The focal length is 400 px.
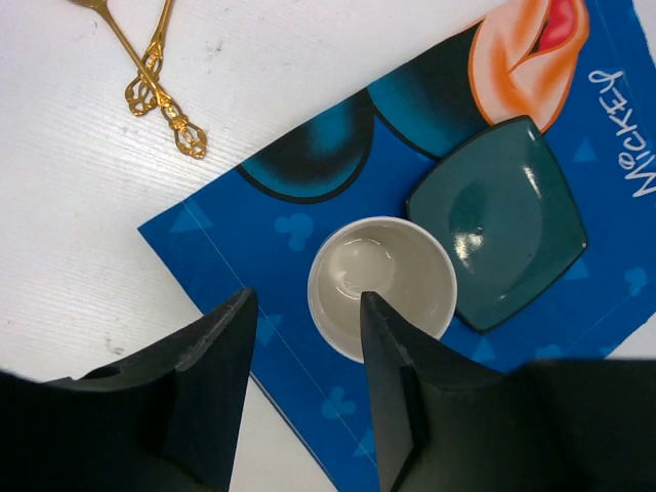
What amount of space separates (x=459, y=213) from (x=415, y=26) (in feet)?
0.615

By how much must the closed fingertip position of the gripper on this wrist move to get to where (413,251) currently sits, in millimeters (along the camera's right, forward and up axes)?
(60, 92, 18)

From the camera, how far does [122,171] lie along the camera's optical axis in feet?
1.084

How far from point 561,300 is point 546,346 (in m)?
0.056

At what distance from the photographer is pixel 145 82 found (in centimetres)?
32.7

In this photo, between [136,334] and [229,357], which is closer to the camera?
[229,357]

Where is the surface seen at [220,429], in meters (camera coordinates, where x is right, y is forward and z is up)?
(-0.025, 0.098, -0.044)

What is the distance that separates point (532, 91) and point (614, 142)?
5.01 inches

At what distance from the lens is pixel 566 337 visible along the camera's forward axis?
0.466 metres

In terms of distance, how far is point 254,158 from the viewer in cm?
35.2

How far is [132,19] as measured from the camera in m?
0.322

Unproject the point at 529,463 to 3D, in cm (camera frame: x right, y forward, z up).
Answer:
(2.0, 3.8, -2.0)

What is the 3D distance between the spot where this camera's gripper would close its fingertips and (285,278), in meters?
0.225

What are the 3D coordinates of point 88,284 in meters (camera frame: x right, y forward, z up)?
(-0.196, 0.331, -0.026)

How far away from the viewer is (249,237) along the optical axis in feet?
1.182

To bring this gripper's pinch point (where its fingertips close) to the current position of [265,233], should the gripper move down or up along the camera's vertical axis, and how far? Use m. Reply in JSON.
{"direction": "up", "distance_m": 0.035}

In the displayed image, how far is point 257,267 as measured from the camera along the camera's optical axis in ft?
1.196

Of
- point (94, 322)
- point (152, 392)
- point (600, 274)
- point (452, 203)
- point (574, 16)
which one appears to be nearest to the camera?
point (152, 392)

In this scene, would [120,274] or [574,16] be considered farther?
[574,16]

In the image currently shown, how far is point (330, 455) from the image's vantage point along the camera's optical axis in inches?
15.79

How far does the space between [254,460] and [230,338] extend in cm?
33.1

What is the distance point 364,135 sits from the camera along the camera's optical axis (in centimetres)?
38.0

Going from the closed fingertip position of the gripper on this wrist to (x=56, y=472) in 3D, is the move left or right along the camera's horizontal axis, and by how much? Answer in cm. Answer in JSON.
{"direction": "left", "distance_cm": 2.4}

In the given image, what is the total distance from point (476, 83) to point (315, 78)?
0.552 feet

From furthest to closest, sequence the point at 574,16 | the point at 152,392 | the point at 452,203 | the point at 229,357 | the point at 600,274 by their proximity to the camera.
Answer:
the point at 600,274
the point at 574,16
the point at 452,203
the point at 229,357
the point at 152,392

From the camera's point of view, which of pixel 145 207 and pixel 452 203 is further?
pixel 452 203

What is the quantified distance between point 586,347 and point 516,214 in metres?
0.200
